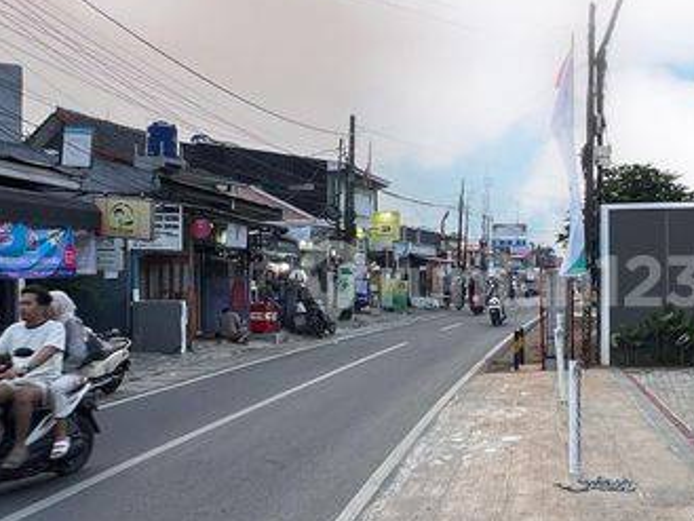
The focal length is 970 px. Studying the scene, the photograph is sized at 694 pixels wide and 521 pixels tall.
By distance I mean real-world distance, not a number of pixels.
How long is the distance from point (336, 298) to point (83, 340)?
96.8 ft

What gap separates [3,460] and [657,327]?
12.4 m

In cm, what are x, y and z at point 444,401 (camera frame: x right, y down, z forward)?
(135, 197, 1342)

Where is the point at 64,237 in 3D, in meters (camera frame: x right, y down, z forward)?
(-4.65, -0.38, 17.21)

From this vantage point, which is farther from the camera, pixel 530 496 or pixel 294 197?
pixel 294 197

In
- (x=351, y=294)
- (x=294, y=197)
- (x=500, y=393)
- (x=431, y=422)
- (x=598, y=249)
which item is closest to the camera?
(x=431, y=422)

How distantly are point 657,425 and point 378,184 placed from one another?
168ft

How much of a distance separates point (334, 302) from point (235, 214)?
11.1 meters

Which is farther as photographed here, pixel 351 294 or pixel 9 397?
pixel 351 294

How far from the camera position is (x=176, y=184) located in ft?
85.2

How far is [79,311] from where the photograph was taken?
23592 millimetres

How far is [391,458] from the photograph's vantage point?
9.19m

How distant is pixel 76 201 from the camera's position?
58.8ft

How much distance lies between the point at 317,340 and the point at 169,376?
424 inches

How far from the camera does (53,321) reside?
8.70 meters

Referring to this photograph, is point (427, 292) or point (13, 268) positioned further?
point (427, 292)

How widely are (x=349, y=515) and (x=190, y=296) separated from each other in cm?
1975

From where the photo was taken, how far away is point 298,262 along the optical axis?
3768 cm

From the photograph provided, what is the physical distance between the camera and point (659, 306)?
1756 centimetres

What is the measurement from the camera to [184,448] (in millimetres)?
10089

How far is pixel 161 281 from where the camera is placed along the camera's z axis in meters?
26.8

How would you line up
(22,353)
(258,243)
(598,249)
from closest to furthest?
1. (22,353)
2. (598,249)
3. (258,243)

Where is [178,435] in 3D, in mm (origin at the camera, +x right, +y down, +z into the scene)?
(-1798, 1909, 10936)
